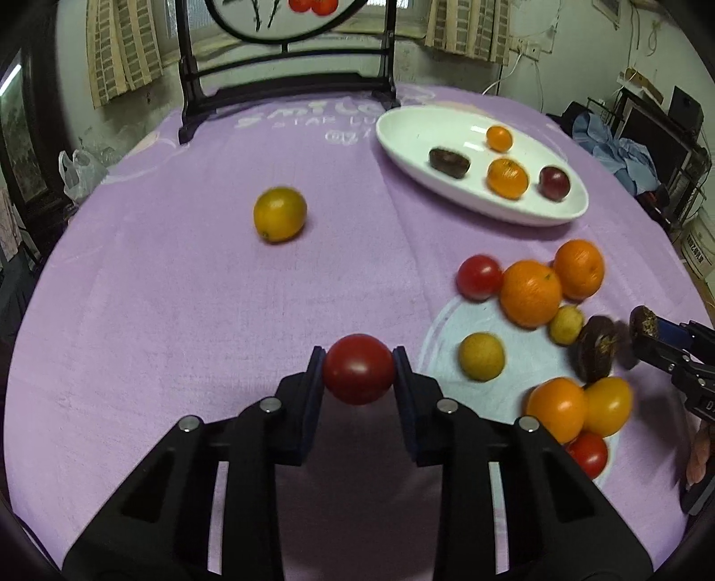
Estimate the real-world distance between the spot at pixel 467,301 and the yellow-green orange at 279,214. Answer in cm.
About 13.5 cm apart.
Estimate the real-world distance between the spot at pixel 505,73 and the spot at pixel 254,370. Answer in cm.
About 134.7 cm apart.
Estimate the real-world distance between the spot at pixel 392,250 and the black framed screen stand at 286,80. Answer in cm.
About 38.5 cm apart.
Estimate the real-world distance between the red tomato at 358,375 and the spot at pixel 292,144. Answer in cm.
About 27.8 cm apart.
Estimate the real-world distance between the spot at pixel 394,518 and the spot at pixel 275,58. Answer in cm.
About 53.6 cm apart.
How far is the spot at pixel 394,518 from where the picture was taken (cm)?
It's 9.1 cm away.
